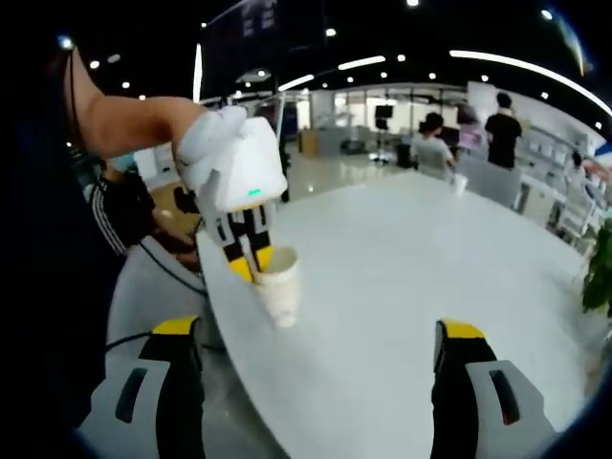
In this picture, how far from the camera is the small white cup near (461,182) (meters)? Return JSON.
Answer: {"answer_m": 0.763}
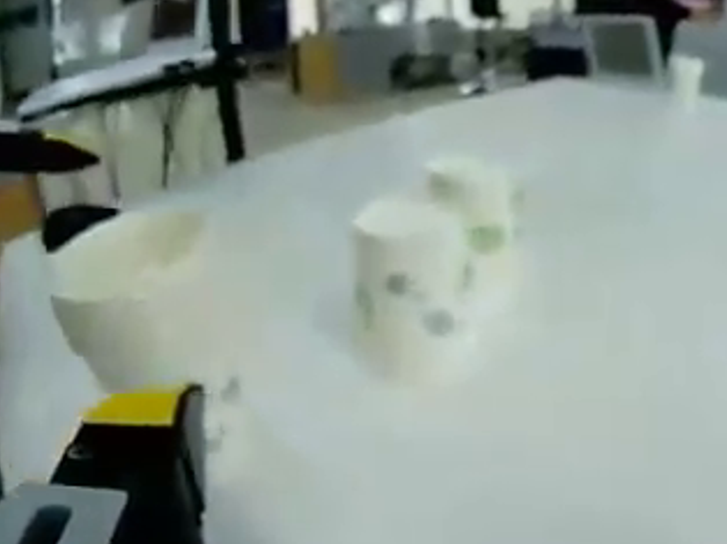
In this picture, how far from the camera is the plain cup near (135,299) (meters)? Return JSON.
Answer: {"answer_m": 0.157}
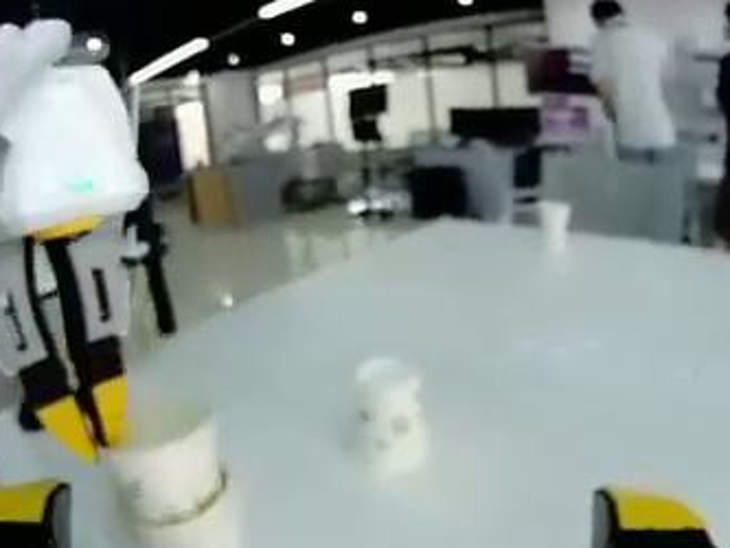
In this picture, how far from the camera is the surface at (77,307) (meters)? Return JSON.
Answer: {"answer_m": 0.188}
